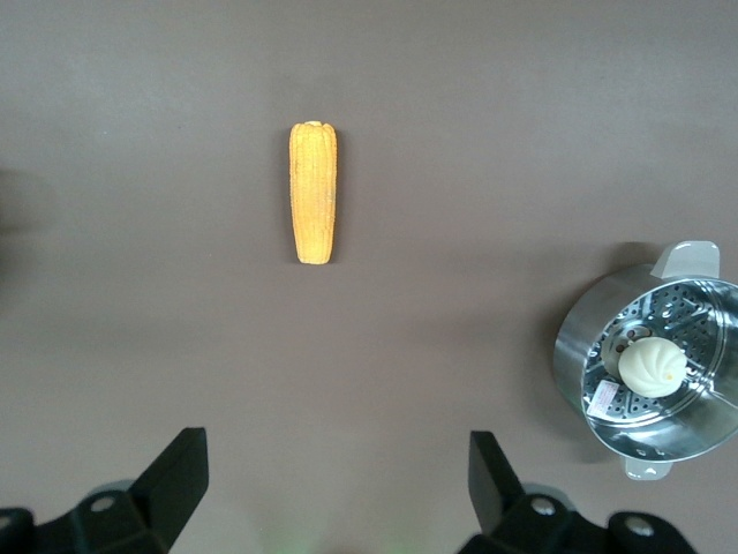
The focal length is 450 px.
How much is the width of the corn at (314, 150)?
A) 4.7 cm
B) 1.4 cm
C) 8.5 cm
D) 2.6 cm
A

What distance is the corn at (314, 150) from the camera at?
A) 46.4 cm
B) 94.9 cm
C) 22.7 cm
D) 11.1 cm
A

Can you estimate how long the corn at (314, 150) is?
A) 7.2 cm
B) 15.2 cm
B

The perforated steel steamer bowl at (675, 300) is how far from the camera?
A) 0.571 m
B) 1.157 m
A

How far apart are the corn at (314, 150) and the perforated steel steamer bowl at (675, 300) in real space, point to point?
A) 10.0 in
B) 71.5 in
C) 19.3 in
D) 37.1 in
C

